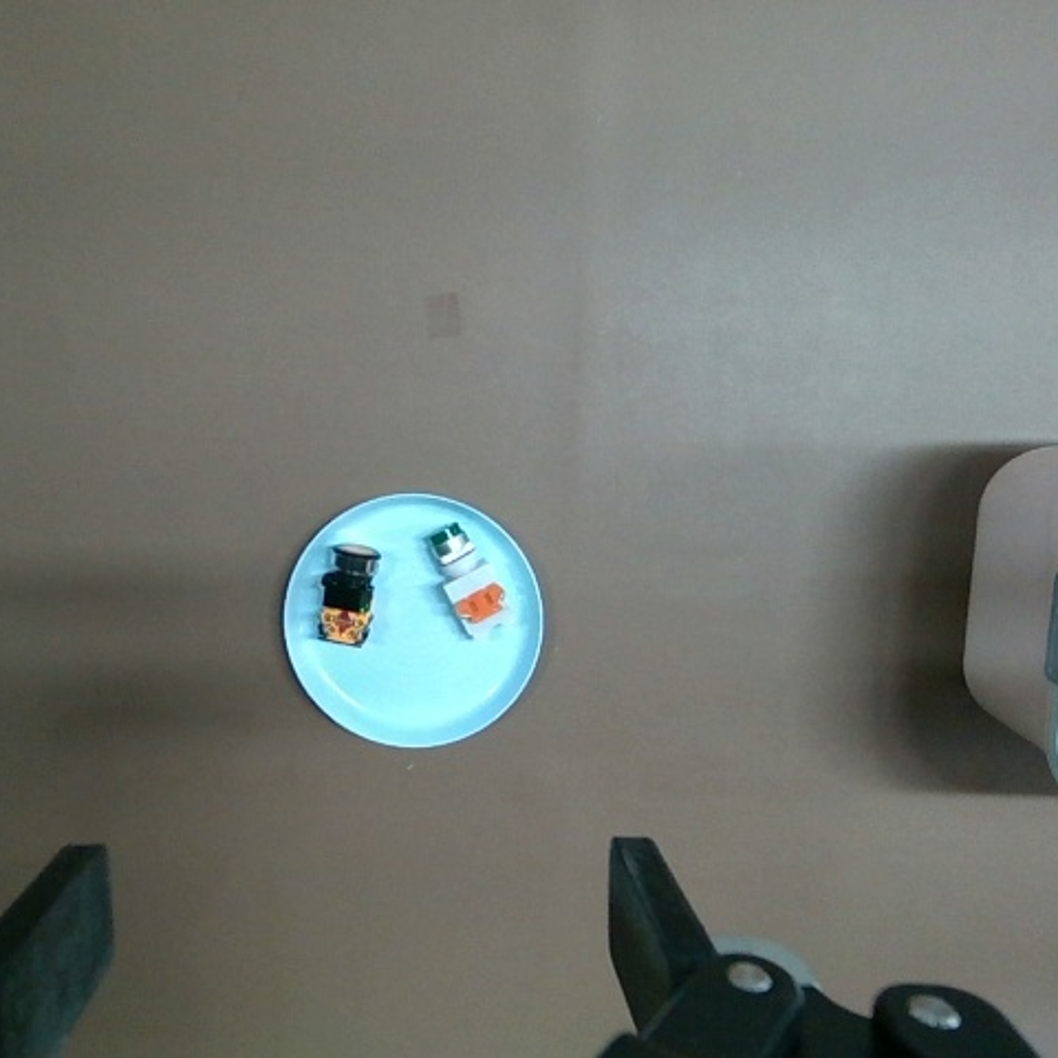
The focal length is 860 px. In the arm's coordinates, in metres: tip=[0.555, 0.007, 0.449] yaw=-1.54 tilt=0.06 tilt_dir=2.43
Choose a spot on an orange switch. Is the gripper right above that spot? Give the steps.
Orange switch: at (479, 600)
Spot straight below the gripper: (433, 542)
Offset right in the image ≈ 0.032 m
Offset up in the image ≈ -0.039 m
Image right, in the arm's axes = (cos(yaw), sin(yaw)) = (cos(-1.54), sin(-1.54)) = (0.031, -1.000)
Image up, in the arm's axes = (-sin(yaw), cos(yaw)) = (1.000, 0.031)
Move = offset right × image right + offset up × image up = 0.032 × (0.031, -1.000) + (-0.039) × (1.000, 0.031) = (-0.038, -0.033) m
Goal = tip + move = (0.555, 0.007) + (-0.038, -0.033) = (0.517, -0.026) m
Distance to move = √((-0.038)² + (-0.033)²) = 0.050 m
Lined up (within 0.02 m)? 0.050 ≥ 0.02, so no
